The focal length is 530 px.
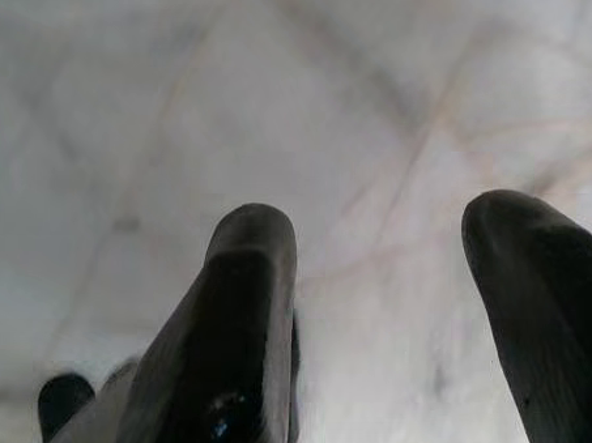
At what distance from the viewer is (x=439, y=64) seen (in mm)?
636

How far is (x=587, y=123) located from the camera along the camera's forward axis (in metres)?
0.615

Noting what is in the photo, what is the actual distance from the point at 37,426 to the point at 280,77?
1.678 feet

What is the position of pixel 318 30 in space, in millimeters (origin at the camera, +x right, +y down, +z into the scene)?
(28, -238, 651)

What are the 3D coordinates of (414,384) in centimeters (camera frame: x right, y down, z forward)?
(13.9, 19.1, 61.2)

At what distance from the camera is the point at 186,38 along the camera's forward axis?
665 millimetres

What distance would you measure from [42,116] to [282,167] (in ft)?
1.033

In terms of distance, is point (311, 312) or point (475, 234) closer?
point (475, 234)

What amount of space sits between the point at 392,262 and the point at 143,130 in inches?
13.66

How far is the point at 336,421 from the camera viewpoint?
618mm

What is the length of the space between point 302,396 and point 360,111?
348 mm

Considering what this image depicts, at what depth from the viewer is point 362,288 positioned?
62.5 centimetres

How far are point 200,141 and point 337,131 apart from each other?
0.169m

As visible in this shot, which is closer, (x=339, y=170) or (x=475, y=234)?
(x=475, y=234)

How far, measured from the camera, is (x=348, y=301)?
0.626 metres

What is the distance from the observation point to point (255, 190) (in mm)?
644

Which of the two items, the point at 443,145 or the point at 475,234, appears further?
the point at 443,145

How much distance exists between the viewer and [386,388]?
0.615m

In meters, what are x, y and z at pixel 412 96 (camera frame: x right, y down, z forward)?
(0.143, -0.153, 0.635)

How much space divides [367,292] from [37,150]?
44.7 centimetres

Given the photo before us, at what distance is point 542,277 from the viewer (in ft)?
0.227
